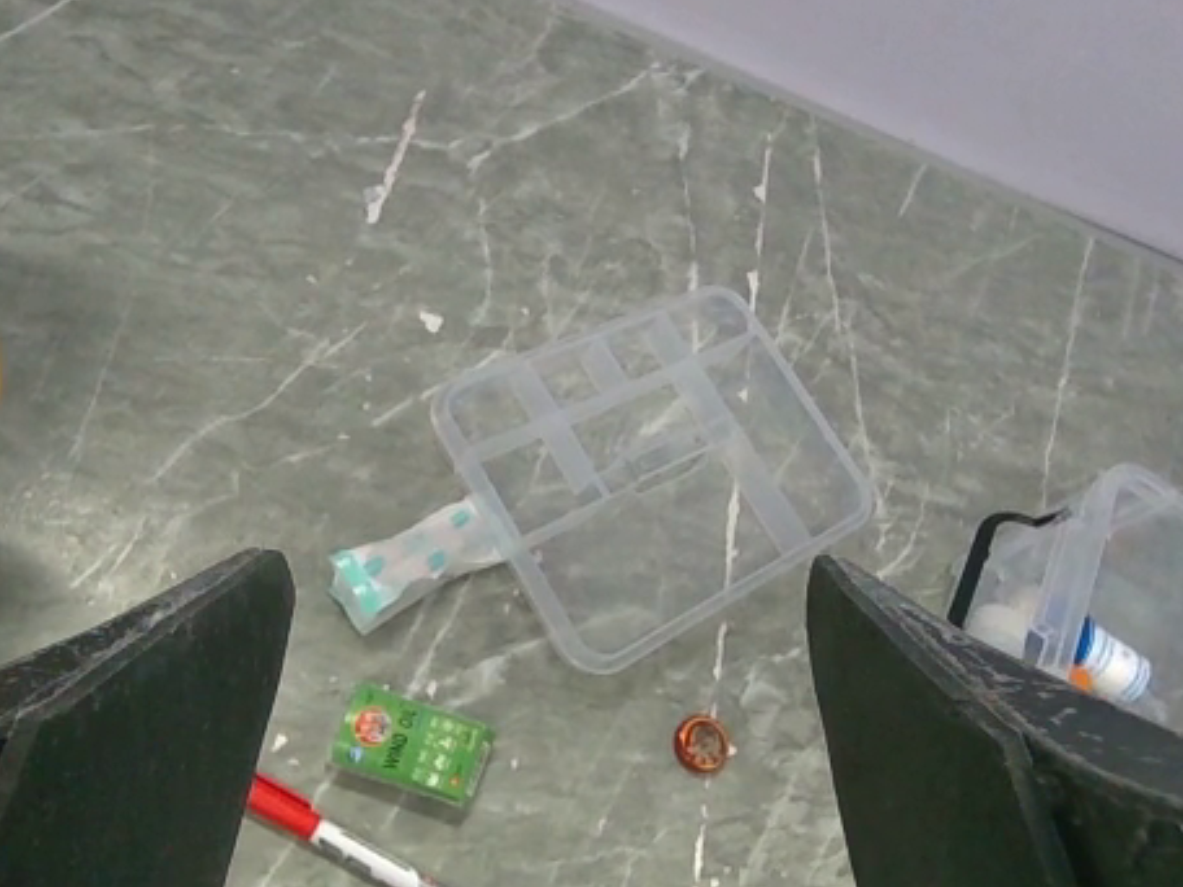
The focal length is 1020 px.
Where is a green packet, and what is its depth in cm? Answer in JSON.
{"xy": [395, 737], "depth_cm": 40.9}
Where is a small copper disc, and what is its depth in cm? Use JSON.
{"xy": [701, 737], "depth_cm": 47.3}
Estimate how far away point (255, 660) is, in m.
0.14
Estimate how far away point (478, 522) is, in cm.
48.0
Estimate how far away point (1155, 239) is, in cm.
77.9
